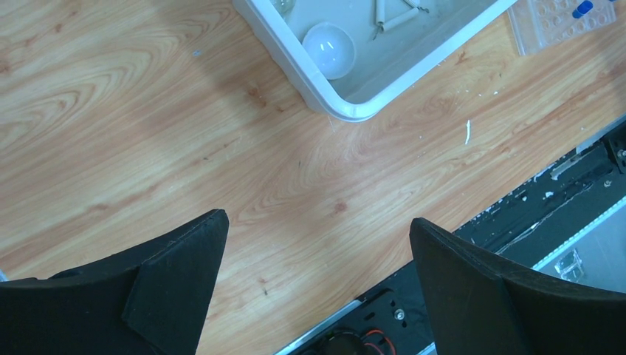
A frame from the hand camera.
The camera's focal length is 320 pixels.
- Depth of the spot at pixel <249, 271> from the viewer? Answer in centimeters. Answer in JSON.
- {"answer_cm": 38}
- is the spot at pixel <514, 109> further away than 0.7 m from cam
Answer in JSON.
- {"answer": false}
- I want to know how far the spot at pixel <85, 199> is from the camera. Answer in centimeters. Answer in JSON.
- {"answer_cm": 34}
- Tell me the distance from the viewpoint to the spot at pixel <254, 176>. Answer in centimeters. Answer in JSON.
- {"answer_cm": 38}
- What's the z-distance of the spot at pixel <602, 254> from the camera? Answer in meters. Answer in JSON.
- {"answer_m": 0.50}
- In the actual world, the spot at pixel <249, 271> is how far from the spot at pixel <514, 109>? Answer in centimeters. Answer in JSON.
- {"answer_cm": 43}
